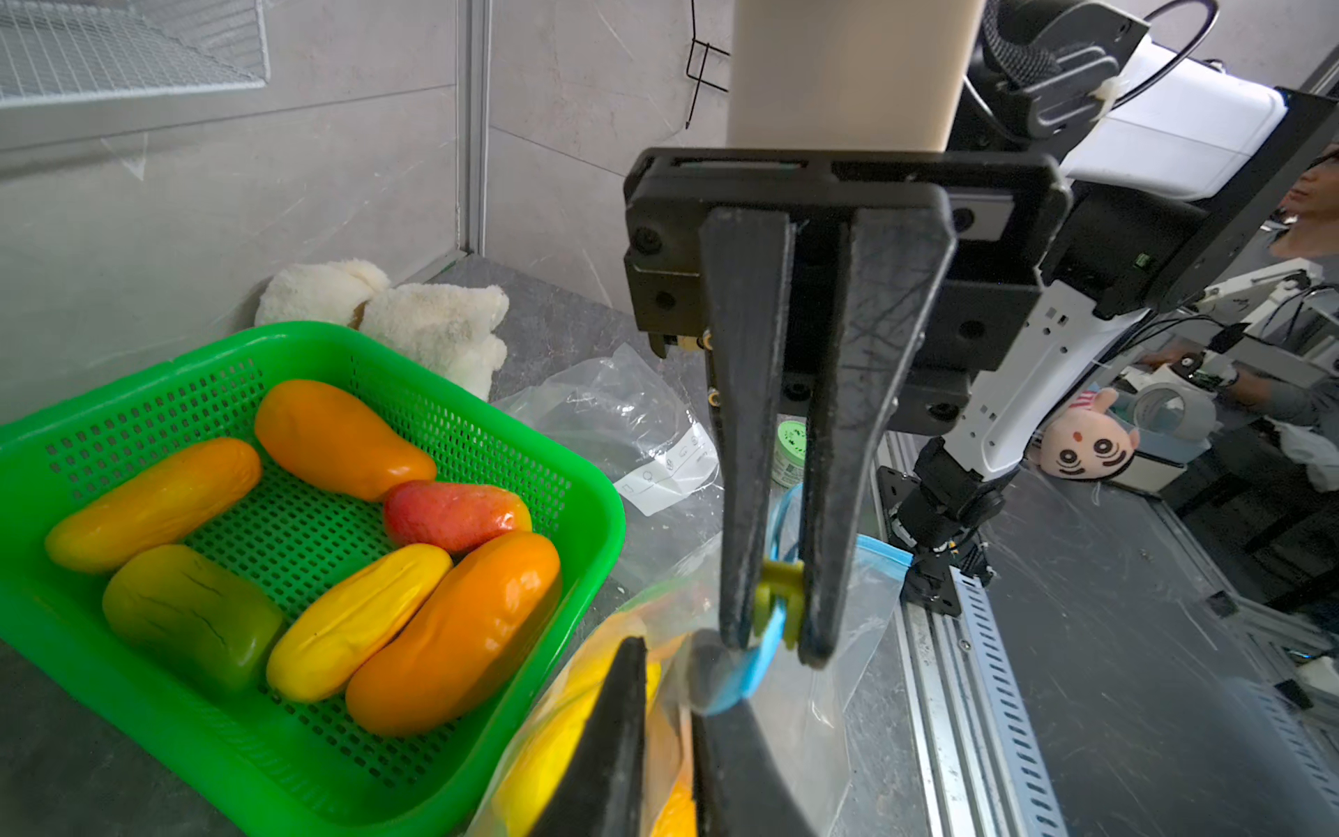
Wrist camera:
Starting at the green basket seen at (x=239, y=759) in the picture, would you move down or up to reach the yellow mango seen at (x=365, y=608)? up
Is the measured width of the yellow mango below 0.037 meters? no
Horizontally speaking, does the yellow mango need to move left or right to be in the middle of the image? right
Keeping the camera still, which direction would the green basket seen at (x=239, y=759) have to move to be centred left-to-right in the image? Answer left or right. right
